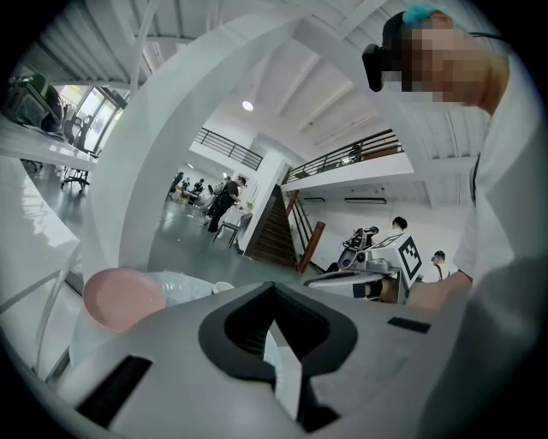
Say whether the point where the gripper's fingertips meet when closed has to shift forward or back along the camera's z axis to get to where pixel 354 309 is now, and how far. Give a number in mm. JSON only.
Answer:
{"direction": "back", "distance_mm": 53}

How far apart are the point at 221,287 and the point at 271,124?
6.053 meters

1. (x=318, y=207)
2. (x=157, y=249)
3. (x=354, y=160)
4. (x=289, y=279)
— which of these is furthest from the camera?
(x=318, y=207)

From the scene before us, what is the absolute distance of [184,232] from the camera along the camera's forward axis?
83.07 inches

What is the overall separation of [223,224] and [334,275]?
250.1 centimetres

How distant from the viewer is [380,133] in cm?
211.0

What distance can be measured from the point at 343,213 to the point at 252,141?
442.0 centimetres

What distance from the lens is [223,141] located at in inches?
179.30

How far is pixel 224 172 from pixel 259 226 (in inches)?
141.50

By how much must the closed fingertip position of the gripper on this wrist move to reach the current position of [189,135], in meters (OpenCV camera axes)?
(-0.354, -0.405, 0.322)

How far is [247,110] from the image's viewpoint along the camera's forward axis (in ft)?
14.302

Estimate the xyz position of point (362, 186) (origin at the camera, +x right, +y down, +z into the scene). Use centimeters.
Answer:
(215.2, -77.9, 269.4)

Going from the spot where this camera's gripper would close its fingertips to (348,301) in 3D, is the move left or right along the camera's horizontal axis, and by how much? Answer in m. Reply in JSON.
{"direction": "right", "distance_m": 0.040}

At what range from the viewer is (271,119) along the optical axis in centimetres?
469.9

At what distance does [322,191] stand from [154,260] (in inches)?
176.17

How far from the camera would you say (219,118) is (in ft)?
14.149

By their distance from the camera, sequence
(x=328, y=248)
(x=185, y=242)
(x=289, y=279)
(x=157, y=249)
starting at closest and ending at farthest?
(x=157, y=249)
(x=185, y=242)
(x=289, y=279)
(x=328, y=248)

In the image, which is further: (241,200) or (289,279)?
(241,200)

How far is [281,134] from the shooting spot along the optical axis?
4.975 meters

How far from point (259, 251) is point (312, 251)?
1197 mm

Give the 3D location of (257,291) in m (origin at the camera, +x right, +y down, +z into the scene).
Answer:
(-0.011, 0.053, 0.088)

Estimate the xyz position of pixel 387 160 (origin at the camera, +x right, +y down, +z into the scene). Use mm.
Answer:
(2050, -1042, 1752)

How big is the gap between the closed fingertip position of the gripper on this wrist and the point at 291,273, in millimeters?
2723

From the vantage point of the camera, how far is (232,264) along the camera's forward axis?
1948 millimetres

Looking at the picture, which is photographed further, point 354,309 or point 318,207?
point 318,207

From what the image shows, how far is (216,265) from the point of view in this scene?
5.639ft

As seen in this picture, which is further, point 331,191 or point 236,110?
point 236,110
